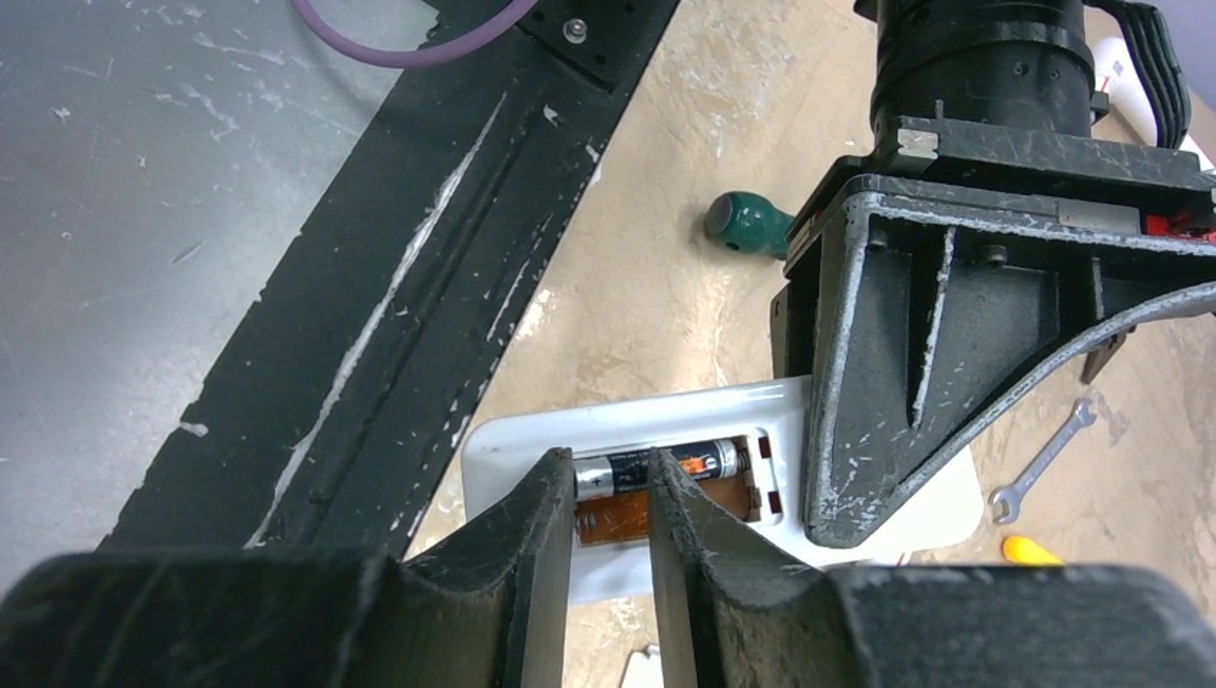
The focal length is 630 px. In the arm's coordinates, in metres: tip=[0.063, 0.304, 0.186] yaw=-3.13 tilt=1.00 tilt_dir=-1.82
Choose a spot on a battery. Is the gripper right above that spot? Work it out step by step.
Battery: pixel (610, 473)
Going straight down, the gripper lands at: (609, 462)
Offset right in the picture ≈ 0.000 m
Offset up in the picture ≈ -0.003 m
Picture right, in the arm's axes = (cos(yaw), sin(yaw)) = (cos(-3.13), sin(-3.13)) = (-1.000, -0.012)
Picture up, in the arm's axes = (-sin(yaw), cos(yaw)) = (0.012, -1.000)
Move = offset right * picture right + offset up * picture up = 0.000 * (-1.000, -0.012) + (-0.003) * (0.012, -1.000) = (0.000, 0.003) m
Goal = tip + move = (0.063, 0.304) + (0.000, 0.003) = (0.063, 0.307) m
Length of the move = sqrt(0.000^2 + 0.003^2) = 0.003 m
Lined up (within 0.02 m)? 0.003 < 0.02, so yes
